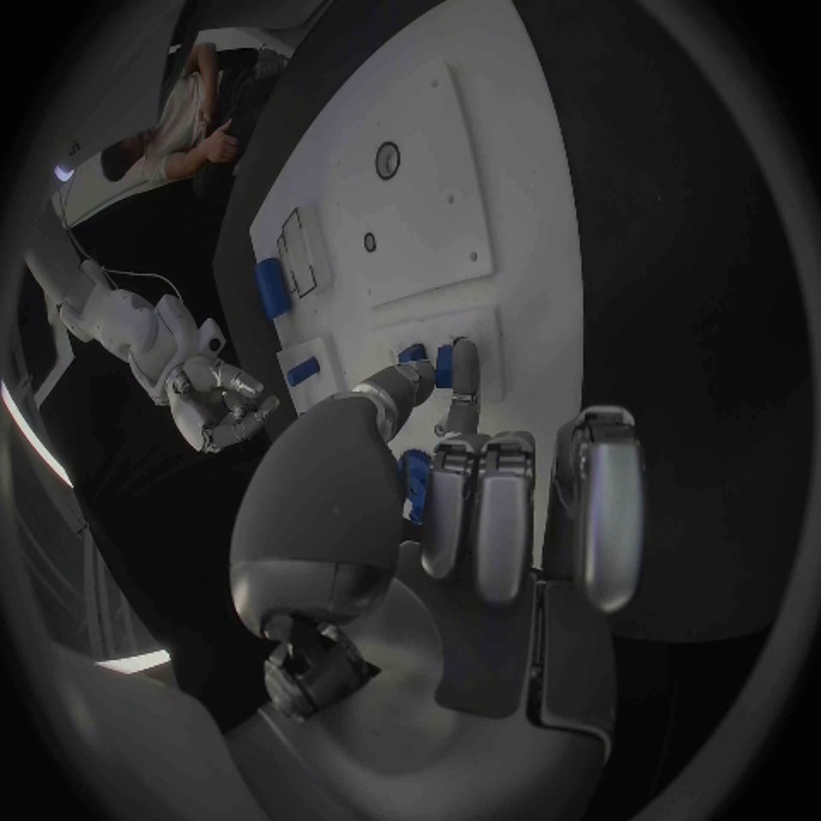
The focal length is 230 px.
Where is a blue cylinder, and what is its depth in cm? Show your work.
Position in the image: (272, 286)
Endpoints: (265, 261), (280, 314)
Apparent size = sqrt((280 - 265)**2 + (314 - 261)**2) = 55 px
Real size ~ 5.8 cm
Depth = focal length * real size / apparent size = 230 * 5.8 / 55 = 24.3 cm
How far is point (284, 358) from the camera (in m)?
0.309
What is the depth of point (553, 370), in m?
0.128
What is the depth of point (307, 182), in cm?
17.2
